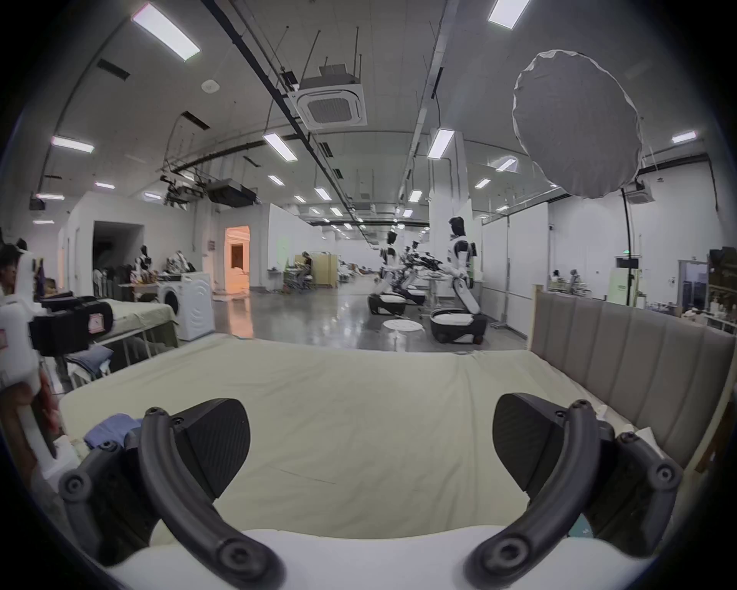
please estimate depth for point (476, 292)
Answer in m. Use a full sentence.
Measured from the camera, point (476, 292) is 4.22m away.
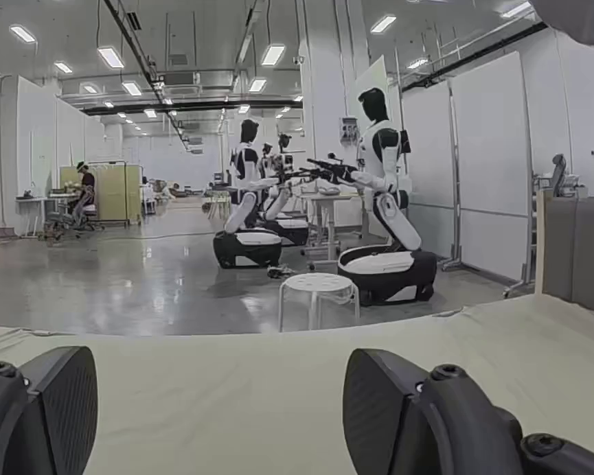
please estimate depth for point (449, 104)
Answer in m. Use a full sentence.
Measured from the camera, point (449, 104) is 3.54m away.
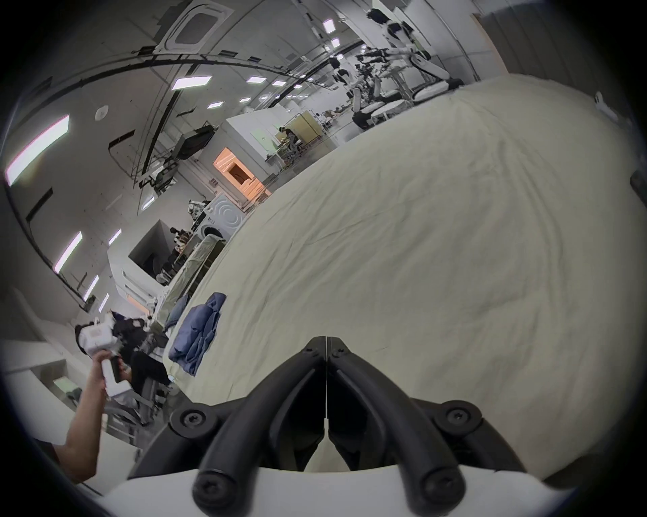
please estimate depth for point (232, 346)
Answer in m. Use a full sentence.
Measured from the camera, point (232, 346) is 0.32m away.
